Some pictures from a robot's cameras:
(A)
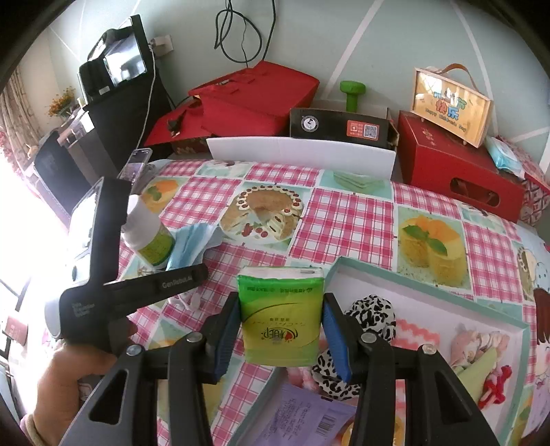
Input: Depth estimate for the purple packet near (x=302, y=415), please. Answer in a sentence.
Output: The depth is 12.3 cm.
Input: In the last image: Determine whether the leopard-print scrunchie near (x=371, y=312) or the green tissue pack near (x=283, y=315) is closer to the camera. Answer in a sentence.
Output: Pretty sure it's the green tissue pack.
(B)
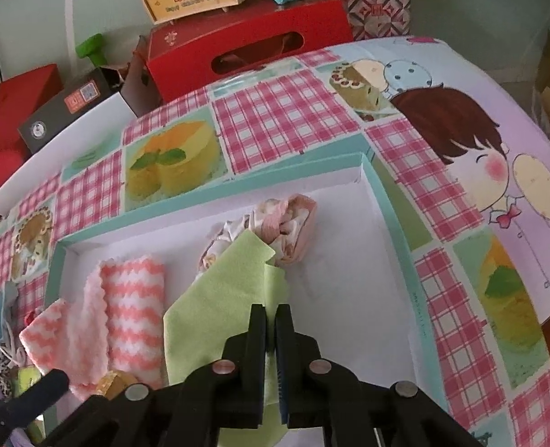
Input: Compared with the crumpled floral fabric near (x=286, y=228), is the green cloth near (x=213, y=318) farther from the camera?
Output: no
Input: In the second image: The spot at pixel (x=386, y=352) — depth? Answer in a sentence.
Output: The spot at pixel (x=386, y=352) sits about 14.6 cm away.
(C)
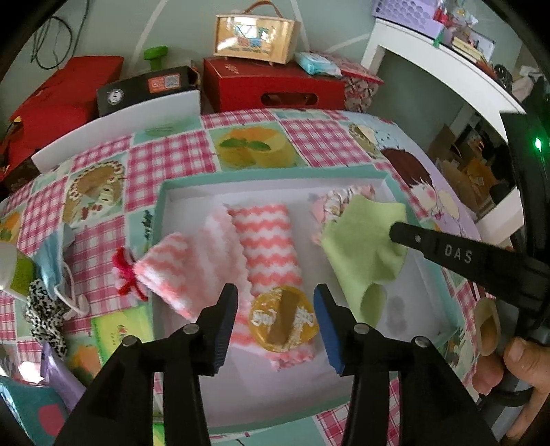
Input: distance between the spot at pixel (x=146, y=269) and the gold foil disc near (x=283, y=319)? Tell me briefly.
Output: Approximately 10.3 cm.
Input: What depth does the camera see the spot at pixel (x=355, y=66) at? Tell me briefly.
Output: Close to 48.8 cm.
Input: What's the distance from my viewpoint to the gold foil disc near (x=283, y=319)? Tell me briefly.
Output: About 14.4 cm from the camera.
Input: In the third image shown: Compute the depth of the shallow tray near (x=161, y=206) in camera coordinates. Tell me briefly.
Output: About 18.5 cm from the camera.
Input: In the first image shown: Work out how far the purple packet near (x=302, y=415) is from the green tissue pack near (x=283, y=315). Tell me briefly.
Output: Approximately 9.8 cm.
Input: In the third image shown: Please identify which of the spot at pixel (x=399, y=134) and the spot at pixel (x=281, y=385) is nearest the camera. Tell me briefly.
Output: The spot at pixel (x=281, y=385), it seems.
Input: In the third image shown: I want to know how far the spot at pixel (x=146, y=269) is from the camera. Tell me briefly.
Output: Roughly 12.5 cm from the viewpoint.
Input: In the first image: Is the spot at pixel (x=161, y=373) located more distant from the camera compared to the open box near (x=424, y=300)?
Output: no
